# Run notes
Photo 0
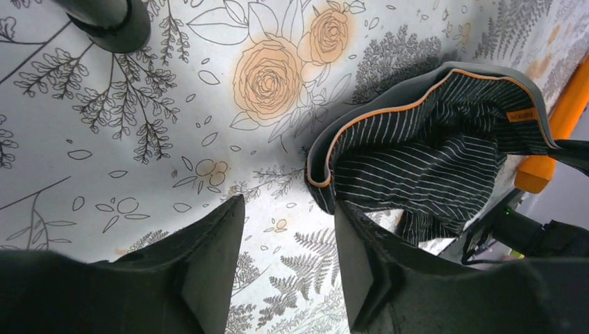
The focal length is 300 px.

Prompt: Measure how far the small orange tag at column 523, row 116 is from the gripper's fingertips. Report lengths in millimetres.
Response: 232 millimeters

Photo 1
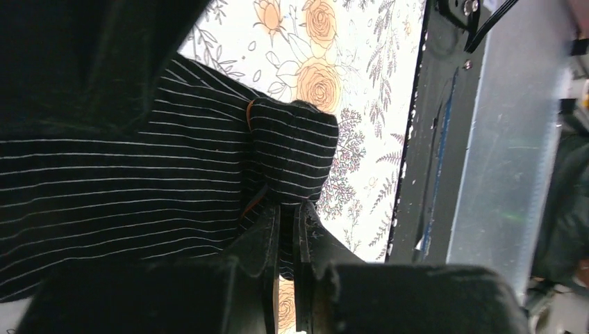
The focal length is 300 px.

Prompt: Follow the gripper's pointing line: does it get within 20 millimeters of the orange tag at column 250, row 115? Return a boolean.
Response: false

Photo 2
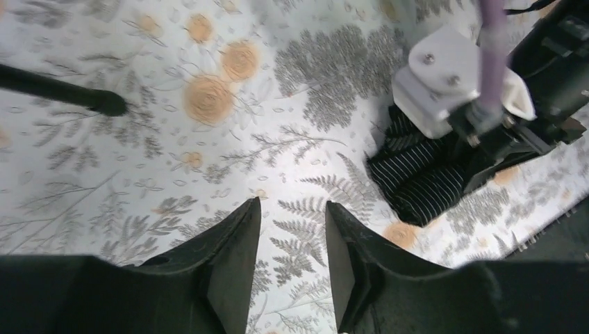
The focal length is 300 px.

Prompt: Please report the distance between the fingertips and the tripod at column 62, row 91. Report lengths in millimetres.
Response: 158 millimeters

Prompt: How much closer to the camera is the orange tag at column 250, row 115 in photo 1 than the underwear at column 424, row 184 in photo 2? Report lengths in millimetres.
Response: 137 millimeters

